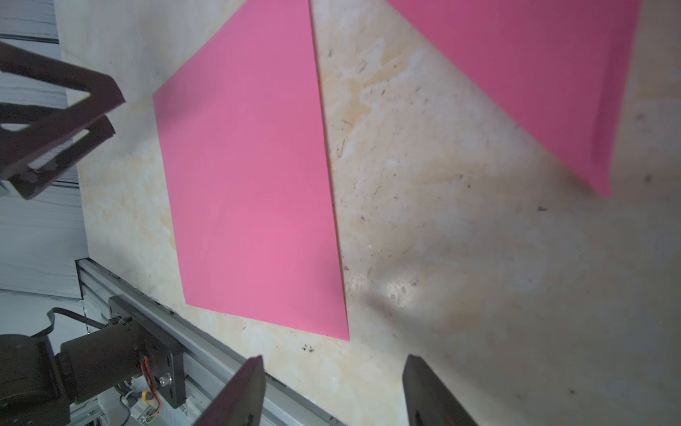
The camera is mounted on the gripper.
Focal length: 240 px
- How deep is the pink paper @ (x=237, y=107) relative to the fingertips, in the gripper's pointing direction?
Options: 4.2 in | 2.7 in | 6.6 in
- 4.2 in
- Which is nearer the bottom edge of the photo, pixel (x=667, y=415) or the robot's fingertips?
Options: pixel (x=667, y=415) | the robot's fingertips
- pixel (x=667, y=415)
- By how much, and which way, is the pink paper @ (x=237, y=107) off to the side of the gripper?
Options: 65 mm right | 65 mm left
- 65 mm left
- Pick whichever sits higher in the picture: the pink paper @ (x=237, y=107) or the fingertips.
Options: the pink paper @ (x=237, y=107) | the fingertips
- the pink paper @ (x=237, y=107)
